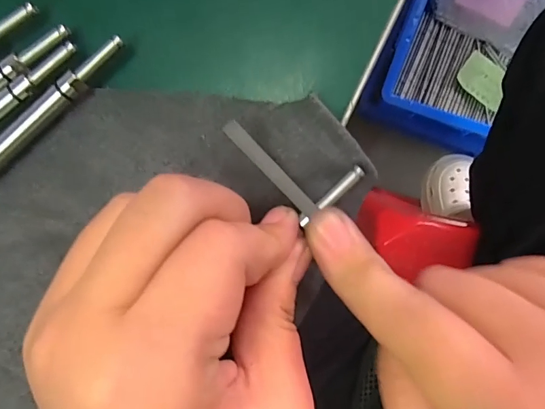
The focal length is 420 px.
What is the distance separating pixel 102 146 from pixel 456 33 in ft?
2.254

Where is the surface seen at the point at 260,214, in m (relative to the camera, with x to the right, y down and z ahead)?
(-0.004, 0.003, 0.140)

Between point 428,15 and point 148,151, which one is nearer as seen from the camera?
point 148,151

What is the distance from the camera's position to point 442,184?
65.0cm

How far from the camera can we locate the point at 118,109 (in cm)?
14.9

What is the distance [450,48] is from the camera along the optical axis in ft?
2.242

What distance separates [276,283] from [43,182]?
0.097 metres

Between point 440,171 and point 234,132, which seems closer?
point 234,132

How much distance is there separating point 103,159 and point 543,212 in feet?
1.144

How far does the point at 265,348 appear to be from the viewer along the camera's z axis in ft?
0.397

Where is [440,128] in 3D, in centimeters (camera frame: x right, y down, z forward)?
(28.3, -12.8, 70.8)

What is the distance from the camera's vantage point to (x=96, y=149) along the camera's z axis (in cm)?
15.1

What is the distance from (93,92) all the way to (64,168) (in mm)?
30

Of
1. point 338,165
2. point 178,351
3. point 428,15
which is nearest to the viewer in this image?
point 178,351

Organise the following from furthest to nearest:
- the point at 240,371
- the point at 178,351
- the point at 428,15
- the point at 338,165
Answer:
the point at 428,15 > the point at 338,165 > the point at 240,371 > the point at 178,351

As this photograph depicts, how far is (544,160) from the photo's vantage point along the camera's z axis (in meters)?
0.349

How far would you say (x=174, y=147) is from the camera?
0.148m

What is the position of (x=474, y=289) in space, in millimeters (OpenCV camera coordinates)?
(61, 26, 127)

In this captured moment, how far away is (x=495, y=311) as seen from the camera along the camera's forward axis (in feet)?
0.386

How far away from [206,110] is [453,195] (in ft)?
1.856

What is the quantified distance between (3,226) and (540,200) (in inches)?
14.88

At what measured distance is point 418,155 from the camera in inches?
37.64
